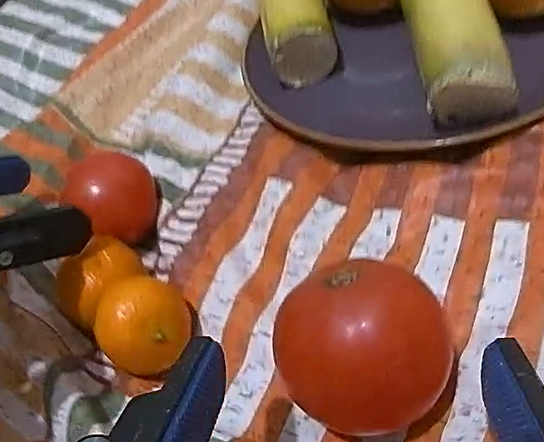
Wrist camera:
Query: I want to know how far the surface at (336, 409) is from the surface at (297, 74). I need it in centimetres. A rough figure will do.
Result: About 17 centimetres
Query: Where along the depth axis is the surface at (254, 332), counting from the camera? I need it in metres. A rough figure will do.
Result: About 0.17 metres
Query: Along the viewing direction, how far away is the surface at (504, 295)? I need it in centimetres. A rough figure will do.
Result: About 15 centimetres
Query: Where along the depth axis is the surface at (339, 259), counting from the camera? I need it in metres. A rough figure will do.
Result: About 0.18 metres
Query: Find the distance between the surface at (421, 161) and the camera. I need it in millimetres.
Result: About 196 millimetres
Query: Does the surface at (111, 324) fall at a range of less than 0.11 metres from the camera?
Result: No
